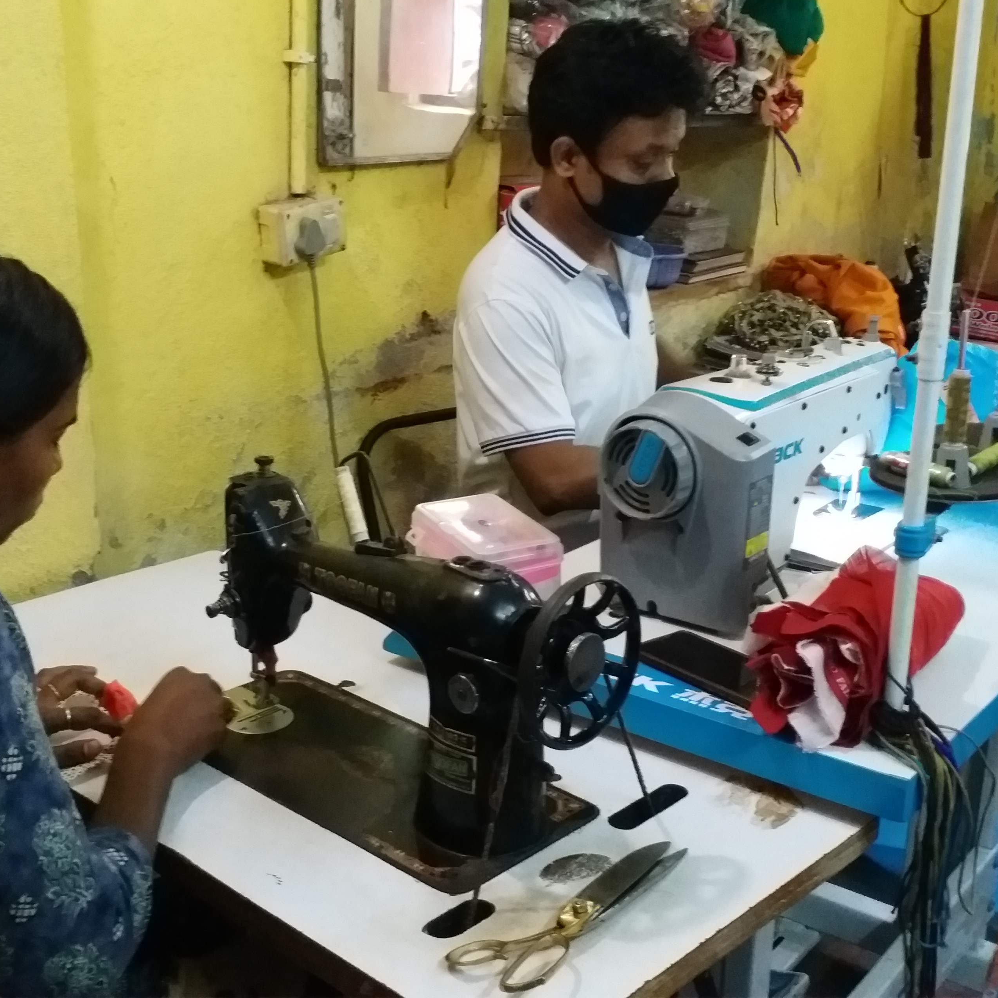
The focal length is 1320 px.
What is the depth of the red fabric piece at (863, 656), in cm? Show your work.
Edge pixels: (895, 560), (755, 719)
True span parallel to the image plane ≈ 19.4 cm
Apparent span = √((895 - 755)² + (719 - 560)²) = 212 px
Distance from the camera = focal length · true span / apparent span = 1320 · 19.4 / 212 = 120.8 cm
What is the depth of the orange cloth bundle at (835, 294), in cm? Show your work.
Edge pixels: (760, 275), (904, 327)
True span parallel to the image plane ≈ 36.5 cm
Apparent span = √((904 - 760)² + (327 - 275)²) = 153 px
Distance from the camera = focal length · true span / apparent span = 1320 · 36.5 / 153 = 314.9 cm
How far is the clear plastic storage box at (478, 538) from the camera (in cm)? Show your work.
Edge pixels: (414, 510), (562, 561)
True span parallel to the image plane ≈ 18.1 cm
Apparent span = √((562 - 414)² + (561 - 510)²) = 157 px
Distance from the camera = focal length · true span / apparent span = 1320 · 18.1 / 157 = 152.2 cm
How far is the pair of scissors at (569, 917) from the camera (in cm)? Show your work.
Edge pixels: (459, 969), (684, 848)
True span parallel to the image plane ≈ 19.1 cm
Apparent span = √((684 - 459)² + (969 - 848)²) = 255 px
Distance from the camera = focal length · true span / apparent span = 1320 · 19.1 / 255 = 98.9 cm
